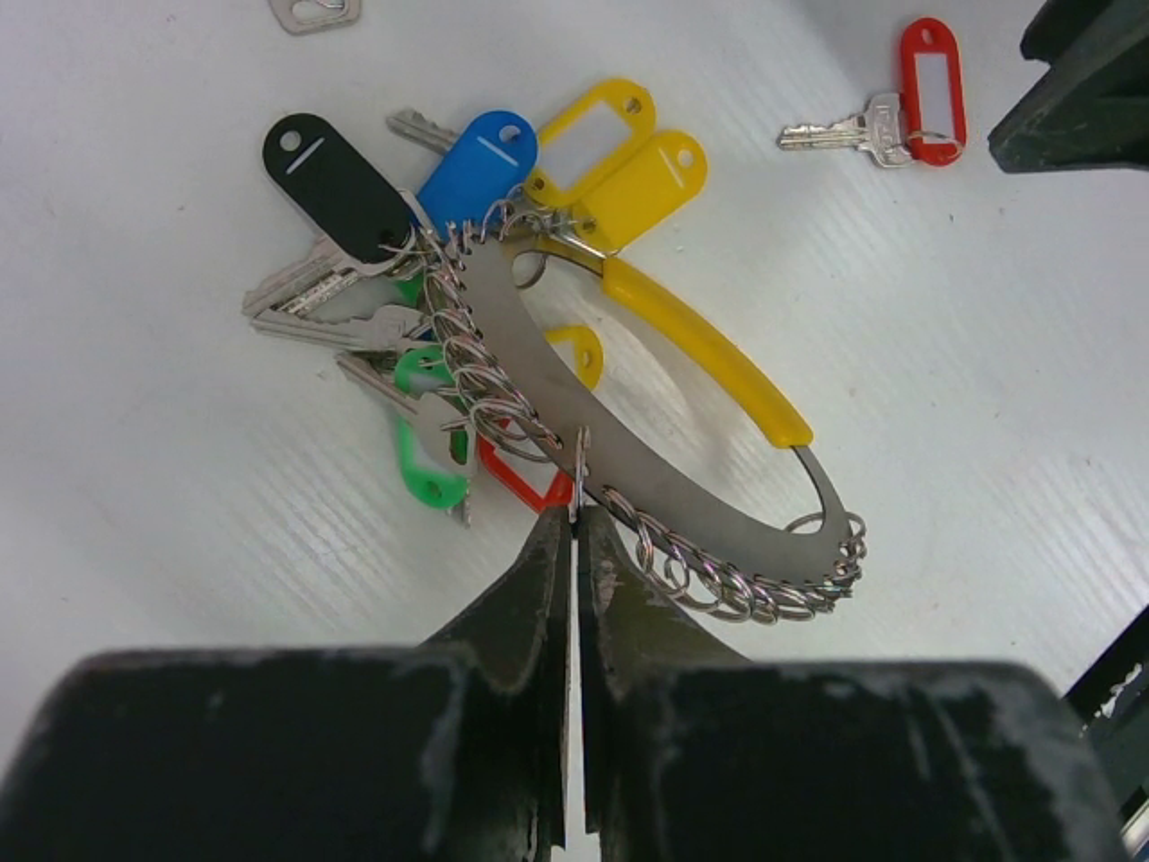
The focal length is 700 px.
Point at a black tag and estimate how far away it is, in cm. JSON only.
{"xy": [352, 205], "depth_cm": 19.2}
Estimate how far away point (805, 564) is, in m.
0.16
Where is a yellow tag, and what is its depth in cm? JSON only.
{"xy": [587, 142], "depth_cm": 21.1}
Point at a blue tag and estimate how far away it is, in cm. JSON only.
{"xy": [492, 157], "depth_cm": 19.8}
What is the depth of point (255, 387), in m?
0.20
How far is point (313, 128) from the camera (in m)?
0.19
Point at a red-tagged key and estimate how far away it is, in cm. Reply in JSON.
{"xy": [930, 63], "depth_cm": 23.3}
